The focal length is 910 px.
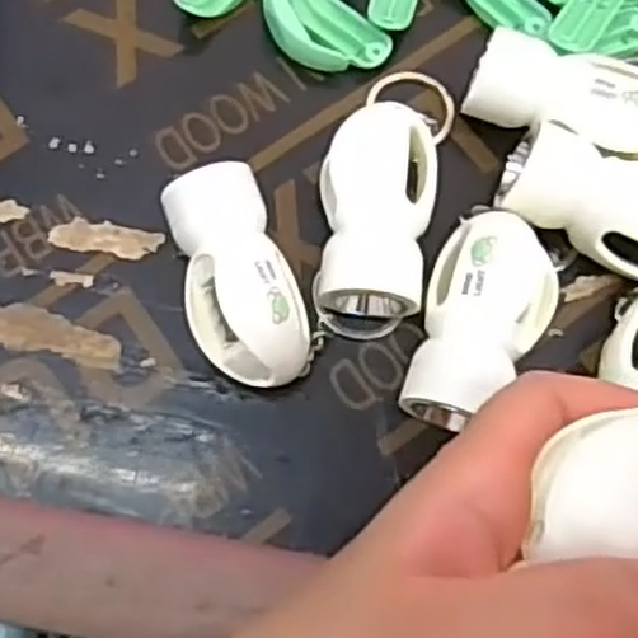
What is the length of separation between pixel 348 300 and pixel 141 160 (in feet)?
0.280

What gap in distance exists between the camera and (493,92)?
0.959 ft

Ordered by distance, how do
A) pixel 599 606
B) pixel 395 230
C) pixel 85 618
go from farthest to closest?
pixel 395 230 > pixel 85 618 > pixel 599 606

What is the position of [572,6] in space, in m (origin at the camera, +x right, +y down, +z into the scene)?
(0.085, -0.106, 0.316)

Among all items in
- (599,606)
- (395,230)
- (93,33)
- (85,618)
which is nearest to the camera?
(599,606)

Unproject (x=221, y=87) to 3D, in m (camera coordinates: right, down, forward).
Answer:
(-0.034, -0.081, 0.312)

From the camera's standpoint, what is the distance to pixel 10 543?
25.6 centimetres

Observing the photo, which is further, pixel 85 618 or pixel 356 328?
pixel 356 328

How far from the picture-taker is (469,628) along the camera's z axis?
0.660 feet

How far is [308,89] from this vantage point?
0.315 metres

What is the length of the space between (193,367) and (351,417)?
5.1cm

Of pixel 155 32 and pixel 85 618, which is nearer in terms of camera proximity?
pixel 85 618

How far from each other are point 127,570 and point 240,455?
0.156ft

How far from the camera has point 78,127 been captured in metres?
0.302

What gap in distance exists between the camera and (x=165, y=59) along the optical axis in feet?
1.027

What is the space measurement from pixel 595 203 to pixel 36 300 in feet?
0.575

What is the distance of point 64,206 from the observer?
0.971 ft

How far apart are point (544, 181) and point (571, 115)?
0.023 meters

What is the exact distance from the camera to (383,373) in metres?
0.292

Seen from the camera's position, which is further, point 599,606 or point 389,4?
point 389,4

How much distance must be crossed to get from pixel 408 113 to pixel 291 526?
0.131 metres

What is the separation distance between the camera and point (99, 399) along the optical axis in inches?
11.08

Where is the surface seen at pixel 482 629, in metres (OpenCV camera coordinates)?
(0.033, 0.063, 0.201)
